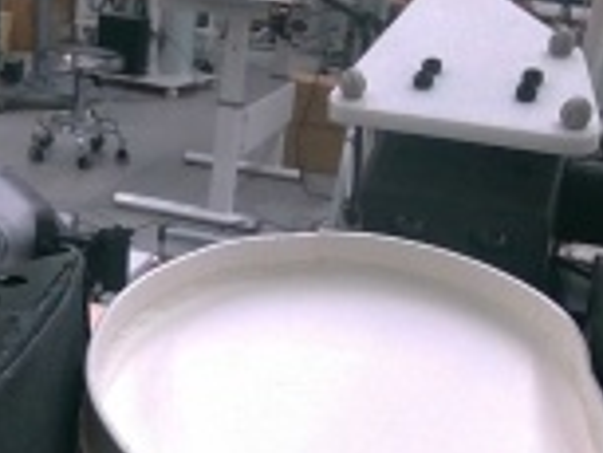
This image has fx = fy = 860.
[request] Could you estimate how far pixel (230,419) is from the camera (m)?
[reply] 0.088 m
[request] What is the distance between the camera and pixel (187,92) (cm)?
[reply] 486.6 cm
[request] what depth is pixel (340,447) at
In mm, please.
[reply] 86 mm
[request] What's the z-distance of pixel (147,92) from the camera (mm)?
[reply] 4805 mm
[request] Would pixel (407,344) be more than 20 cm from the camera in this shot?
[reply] no
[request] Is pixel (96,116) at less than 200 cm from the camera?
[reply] no
